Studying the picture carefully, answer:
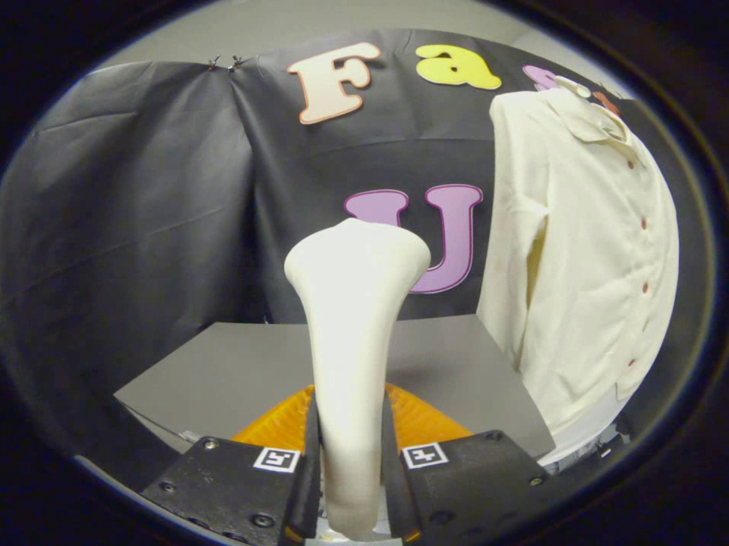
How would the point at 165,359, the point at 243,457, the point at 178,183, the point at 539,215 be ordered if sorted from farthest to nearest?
1. the point at 178,183
2. the point at 165,359
3. the point at 539,215
4. the point at 243,457

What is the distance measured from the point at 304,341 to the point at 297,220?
0.354 meters

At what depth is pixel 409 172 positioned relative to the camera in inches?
20.18

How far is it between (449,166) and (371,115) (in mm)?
227

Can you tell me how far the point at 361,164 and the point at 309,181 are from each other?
13.2 centimetres

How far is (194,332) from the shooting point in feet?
1.398

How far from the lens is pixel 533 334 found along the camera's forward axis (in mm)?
218

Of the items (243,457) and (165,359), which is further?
(165,359)

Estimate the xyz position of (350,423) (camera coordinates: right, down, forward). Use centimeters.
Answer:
(-0.6, 8.1, 9.7)

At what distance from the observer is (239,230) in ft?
1.642

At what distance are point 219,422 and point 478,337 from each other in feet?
1.129

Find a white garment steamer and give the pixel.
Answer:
(353,341)

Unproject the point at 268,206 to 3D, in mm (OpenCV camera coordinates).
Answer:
(-231, -188, 554)

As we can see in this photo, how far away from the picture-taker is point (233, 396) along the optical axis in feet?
0.738

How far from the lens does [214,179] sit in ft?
1.462

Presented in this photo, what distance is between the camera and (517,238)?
0.210 meters

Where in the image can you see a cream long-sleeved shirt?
(582, 250)

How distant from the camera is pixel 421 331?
35.5cm

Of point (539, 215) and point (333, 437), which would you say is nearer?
point (333, 437)
